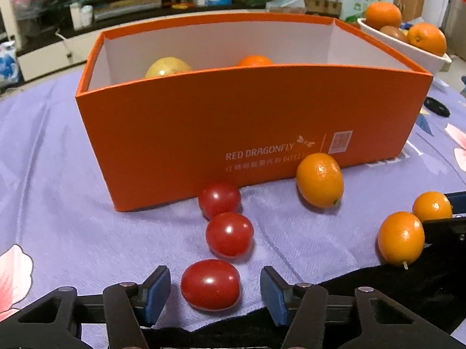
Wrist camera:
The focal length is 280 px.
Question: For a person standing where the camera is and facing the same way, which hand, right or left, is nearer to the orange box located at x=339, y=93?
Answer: Right

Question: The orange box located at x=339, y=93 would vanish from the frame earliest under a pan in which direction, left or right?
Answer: Left

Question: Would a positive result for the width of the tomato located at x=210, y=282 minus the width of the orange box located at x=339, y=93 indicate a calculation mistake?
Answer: Yes

